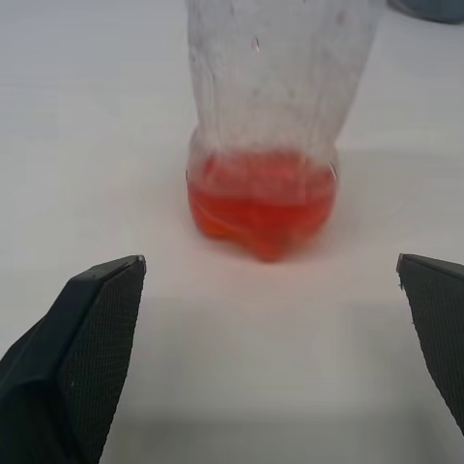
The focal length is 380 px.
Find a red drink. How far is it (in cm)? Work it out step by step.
Position in the image: (259, 213)
Edge pixels: (193, 213), (333, 199)
Apparent size = sqrt((333 - 193)^2 + (213 - 199)^2) = 141 px
Real size ≈ 5.3 cm
Distance from the camera = focal length * real size / apparent size = 380 * 5.3 / 141 = 14.3 cm
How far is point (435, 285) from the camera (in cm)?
8.5
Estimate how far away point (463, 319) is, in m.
0.074
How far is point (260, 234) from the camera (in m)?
0.139
